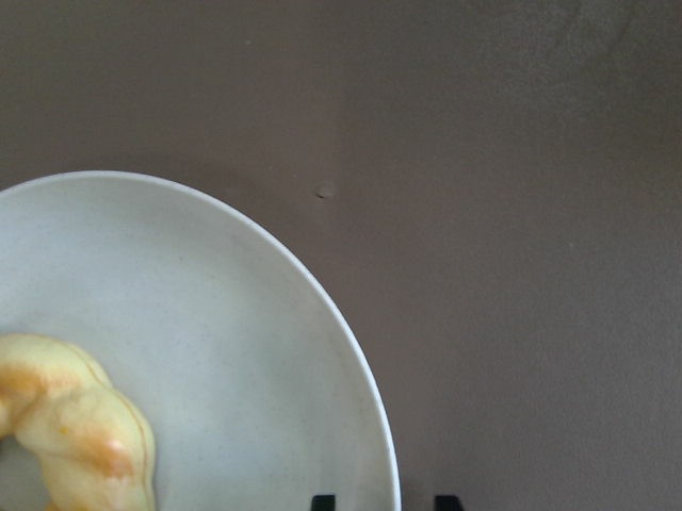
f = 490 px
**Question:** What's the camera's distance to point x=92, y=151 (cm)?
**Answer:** 18.9cm

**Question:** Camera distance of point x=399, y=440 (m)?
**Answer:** 0.159m

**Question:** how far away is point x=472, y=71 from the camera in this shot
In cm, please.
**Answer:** 16.2cm

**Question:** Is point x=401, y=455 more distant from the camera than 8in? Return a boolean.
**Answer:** false

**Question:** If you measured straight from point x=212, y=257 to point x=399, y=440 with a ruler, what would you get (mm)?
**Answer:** 86mm

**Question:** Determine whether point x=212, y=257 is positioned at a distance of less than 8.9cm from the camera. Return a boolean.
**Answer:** false

